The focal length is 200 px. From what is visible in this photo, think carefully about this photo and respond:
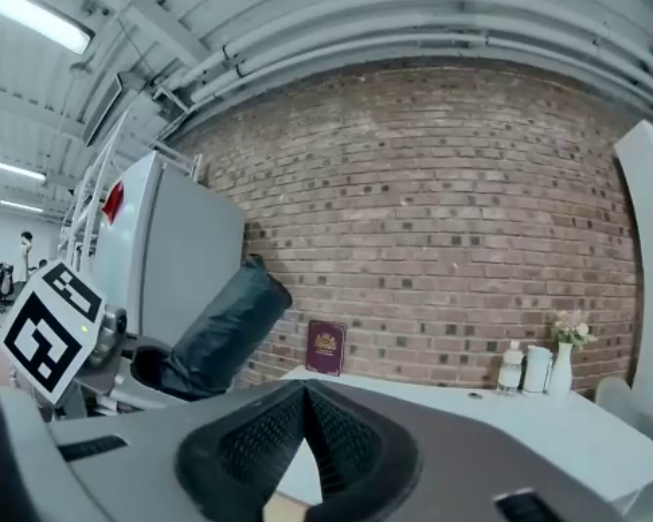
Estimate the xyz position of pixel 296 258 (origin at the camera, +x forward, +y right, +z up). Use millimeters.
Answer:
(973, -146, 11)

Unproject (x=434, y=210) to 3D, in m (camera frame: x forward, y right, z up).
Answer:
(0.811, 0.457, 0.217)

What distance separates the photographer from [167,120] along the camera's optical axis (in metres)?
1.391

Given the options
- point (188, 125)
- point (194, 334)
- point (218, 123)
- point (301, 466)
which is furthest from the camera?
point (188, 125)

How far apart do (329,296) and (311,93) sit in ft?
4.181

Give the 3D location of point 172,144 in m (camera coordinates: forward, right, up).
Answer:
(1.640, -1.552, 1.251)

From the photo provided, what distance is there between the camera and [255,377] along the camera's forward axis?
93.4cm

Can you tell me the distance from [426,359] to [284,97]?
5.706 feet

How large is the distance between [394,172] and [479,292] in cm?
62.3

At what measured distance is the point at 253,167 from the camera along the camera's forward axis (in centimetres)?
116.7

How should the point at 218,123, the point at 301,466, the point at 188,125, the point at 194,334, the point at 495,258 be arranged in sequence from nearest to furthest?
the point at 194,334
the point at 301,466
the point at 495,258
the point at 218,123
the point at 188,125

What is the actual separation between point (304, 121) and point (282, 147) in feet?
0.675

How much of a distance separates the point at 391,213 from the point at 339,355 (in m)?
0.644

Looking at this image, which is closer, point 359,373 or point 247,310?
point 247,310

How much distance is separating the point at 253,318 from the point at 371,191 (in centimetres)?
87.6

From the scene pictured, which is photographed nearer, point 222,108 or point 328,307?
point 328,307

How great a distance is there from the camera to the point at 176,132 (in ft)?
5.184

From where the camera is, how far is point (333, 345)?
798mm

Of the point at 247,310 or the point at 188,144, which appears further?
the point at 188,144

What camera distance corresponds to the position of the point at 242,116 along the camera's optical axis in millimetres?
1312

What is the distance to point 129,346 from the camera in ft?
0.443

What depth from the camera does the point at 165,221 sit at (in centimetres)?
59.3

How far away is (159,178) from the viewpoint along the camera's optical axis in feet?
1.822
